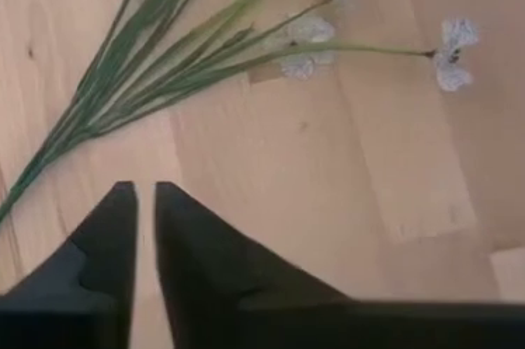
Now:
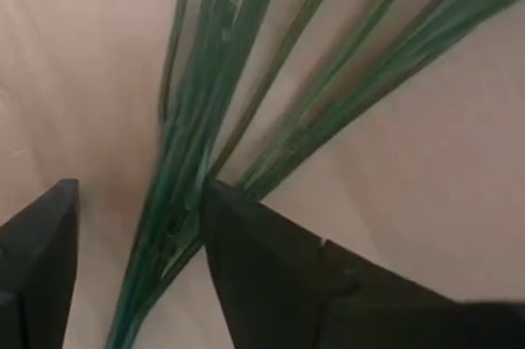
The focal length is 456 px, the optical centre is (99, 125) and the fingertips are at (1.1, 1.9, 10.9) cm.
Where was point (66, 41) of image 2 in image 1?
[71, 54]
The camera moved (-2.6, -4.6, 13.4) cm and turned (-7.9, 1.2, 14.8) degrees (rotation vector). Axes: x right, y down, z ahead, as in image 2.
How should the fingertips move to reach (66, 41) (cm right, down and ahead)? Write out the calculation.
In image 1: (71, 54)
Lens distortion: small
Corrected for the turn = (71, 54) rotated by (7.9, -1.2, -14.8) degrees = (34, -1)
Disparity in y = -1 - 41 = -42 px
Pixels from centre = -1 - 125 = -126 px
Depth = (focal length * move down - pixels from centre * move ahead) / disparity = (456 * (-4.6) - (-126) * 13.4) / (-42) = (-2097.6 - (-1688.4)) / (-42) = -409.2 / (-42) = 9.7 cm
Right of the camera = (x - centre x) * depth / focal length = (66 - 99) * 9.7 / 456 = -0.7 cm
Down from the camera = (y - centre y) * depth / focal length = (41 - 125) * 9.7 / 456 = -1.8 cm
Offset = (right, down, depth) - fingertips = (-0.7, -1.8, 9.7) - (1.1, 1.9, 10.9) = (-1.8, -3.7, -1.2) cm
Between the fingers? no
